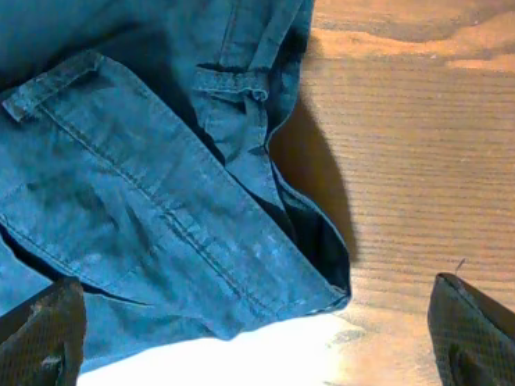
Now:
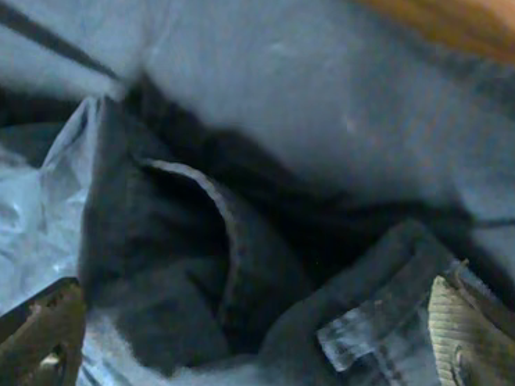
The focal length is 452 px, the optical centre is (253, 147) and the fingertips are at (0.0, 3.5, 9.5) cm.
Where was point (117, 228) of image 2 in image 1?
out of view
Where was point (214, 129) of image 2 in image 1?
out of view
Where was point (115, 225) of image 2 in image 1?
out of view
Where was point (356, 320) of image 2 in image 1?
[24, 91]
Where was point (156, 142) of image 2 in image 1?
out of view
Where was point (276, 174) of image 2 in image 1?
[2, 79]
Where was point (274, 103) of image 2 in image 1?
out of view
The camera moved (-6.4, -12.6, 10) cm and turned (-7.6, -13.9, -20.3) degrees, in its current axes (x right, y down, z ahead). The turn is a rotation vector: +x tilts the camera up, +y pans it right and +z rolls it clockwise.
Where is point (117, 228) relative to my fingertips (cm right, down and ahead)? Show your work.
Match in image 1: out of view, so can't triangulate
Depth by eye ≈ 16.1 cm
Right of the camera = (x − centre x) × depth ÷ focal length = (117 − 253) × 16.1 ÷ 452 = -4.8 cm
Down from the camera = (y − centre y) × depth ÷ focal length = (228 − 147) × 16.1 ÷ 452 = 2.9 cm
From the fingertips = (right, down, depth) − fingertips = (-4.8, 2.9, 16.1) − (0.0, 3.5, 9.5) = (-4.8, -0.6, 6.6) cm
Between the fingers? no
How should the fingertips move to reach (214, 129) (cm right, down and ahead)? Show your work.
Match in image 1: out of view, so can't triangulate
Depth by eye ≈ 19.9 cm
Right of the camera = (x − centre x) × depth ÷ focal length = (214 − 253) × 19.9 ÷ 452 = -1.7 cm
Down from the camera = (y − centre y) × depth ÷ focal length = (129 − 147) × 19.9 ÷ 452 = -0.8 cm
From the fingertips = (right, down, depth) − fingertips = (-1.7, -0.8, 19.9) − (0.0, 3.5, 9.5) = (-1.7, -4.3, 10.4) cm
Between the fingers? no
